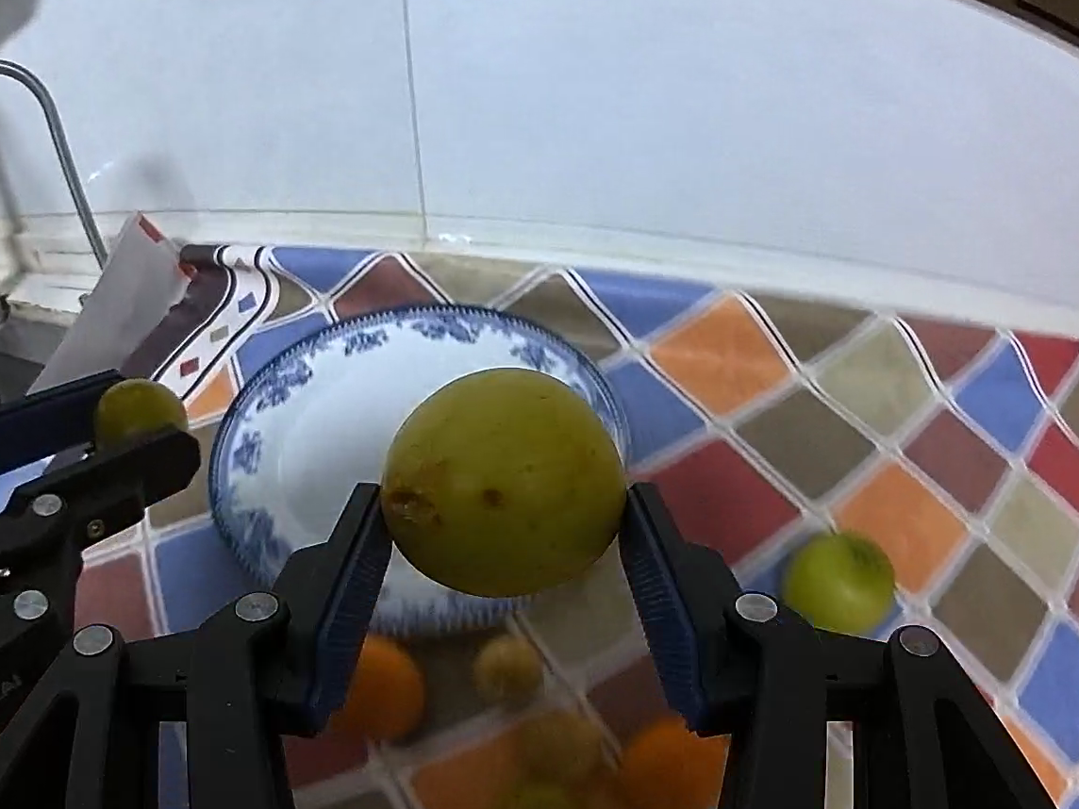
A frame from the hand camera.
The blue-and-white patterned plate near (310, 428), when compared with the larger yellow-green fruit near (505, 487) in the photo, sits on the left.
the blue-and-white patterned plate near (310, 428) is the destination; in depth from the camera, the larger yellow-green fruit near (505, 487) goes farther
